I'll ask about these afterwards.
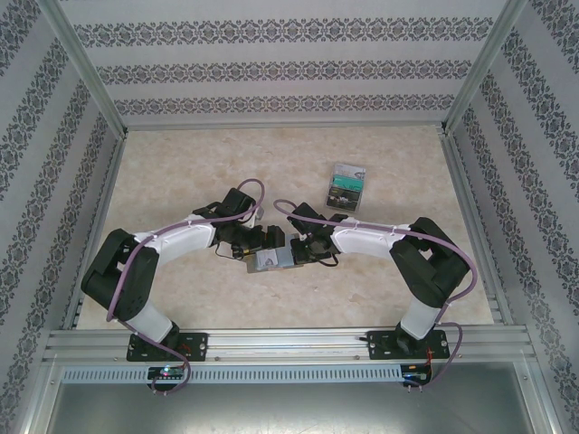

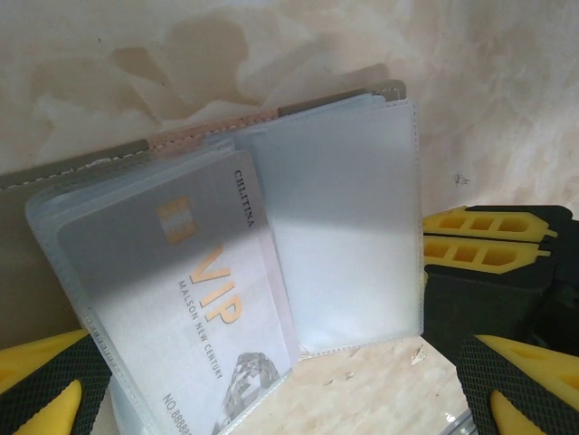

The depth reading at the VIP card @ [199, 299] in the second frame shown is 9.9 cm.
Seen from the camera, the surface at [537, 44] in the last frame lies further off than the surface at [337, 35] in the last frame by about 7.8 cm.
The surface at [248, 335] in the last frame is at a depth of 11.5 cm.
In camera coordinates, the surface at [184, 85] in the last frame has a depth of 10.4 cm.
